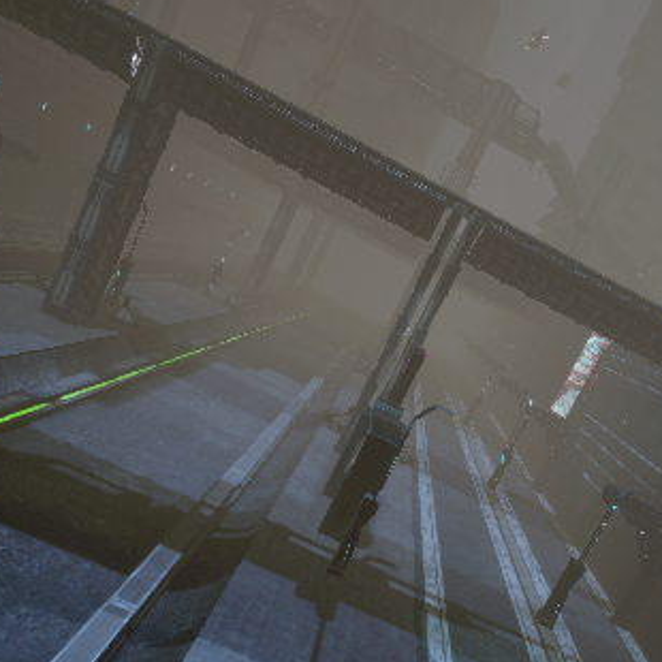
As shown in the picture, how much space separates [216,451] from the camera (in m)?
27.6

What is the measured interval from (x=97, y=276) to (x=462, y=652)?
2329 cm

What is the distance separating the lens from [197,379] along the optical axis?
36.5 metres

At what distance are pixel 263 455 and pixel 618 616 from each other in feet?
50.7

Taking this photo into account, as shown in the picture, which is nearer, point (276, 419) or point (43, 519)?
point (43, 519)

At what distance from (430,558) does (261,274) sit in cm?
4570

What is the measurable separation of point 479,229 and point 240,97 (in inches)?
423

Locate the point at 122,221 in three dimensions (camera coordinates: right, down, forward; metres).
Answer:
(-8.89, -4.57, 33.48)

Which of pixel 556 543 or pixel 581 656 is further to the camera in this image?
pixel 556 543

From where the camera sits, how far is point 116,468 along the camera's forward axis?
2247 centimetres

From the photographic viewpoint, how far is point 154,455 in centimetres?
2469

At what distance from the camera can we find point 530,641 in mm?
19744

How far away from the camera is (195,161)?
3101 inches

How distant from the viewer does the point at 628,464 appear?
104 ft

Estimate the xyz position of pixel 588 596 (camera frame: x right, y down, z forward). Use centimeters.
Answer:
(1080, 1118, 2620)

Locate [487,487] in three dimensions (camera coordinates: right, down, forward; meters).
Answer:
(8.87, 8.87, 36.73)

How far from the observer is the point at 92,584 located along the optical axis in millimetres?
16103

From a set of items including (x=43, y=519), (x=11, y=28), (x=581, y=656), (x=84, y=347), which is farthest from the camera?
(x=11, y=28)

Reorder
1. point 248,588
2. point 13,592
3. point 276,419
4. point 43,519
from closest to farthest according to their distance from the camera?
point 13,592
point 248,588
point 43,519
point 276,419

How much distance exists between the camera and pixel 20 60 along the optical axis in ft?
149

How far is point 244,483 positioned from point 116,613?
432 inches

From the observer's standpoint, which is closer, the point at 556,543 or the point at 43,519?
the point at 43,519

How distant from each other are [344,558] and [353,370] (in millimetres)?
35844
